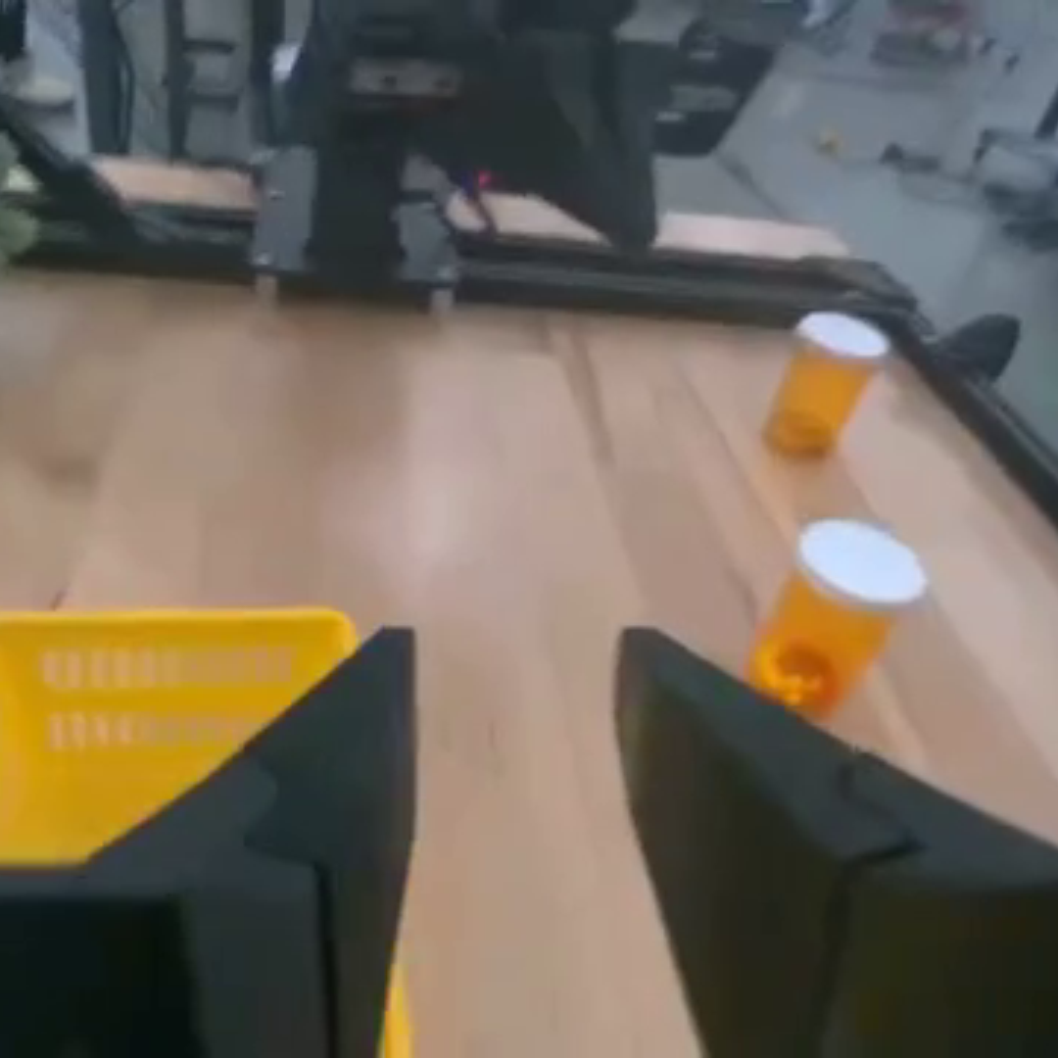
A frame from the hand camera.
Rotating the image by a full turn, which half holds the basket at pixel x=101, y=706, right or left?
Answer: Left.
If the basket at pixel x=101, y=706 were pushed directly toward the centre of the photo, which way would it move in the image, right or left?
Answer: Right.
